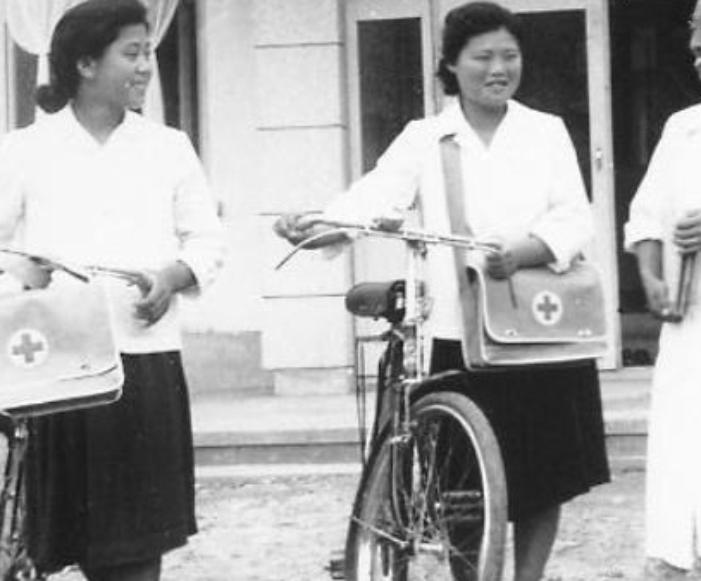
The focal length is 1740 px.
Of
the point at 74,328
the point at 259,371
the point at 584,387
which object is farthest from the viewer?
the point at 259,371

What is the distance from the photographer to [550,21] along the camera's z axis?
1001 centimetres

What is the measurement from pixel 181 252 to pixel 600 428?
1.29 m

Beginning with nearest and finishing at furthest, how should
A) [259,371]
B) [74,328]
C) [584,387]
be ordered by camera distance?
[74,328]
[584,387]
[259,371]

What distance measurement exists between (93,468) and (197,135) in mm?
6273

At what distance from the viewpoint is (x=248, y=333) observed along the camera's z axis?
10.2 metres

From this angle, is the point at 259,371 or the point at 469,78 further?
the point at 259,371

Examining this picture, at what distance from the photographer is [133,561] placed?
4388 millimetres

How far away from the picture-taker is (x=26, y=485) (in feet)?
14.4

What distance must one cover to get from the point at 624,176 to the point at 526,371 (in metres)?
9.03

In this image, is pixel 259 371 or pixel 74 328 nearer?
pixel 74 328

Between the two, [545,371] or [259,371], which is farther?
[259,371]

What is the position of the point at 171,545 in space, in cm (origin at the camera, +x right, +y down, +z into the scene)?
(-45, 64, 443)

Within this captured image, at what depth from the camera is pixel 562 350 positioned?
4.58 m

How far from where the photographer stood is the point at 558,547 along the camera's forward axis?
6.46m

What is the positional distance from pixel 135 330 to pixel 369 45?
231 inches

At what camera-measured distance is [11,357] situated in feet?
13.4

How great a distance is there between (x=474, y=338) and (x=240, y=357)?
5.81m

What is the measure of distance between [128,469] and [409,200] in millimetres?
1095

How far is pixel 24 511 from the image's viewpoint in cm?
436

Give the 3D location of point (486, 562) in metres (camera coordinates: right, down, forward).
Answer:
(0.32, 0.63, 4.09)

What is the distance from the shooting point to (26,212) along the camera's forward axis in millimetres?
4480

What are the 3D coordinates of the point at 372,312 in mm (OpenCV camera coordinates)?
(62, 60, 4775)
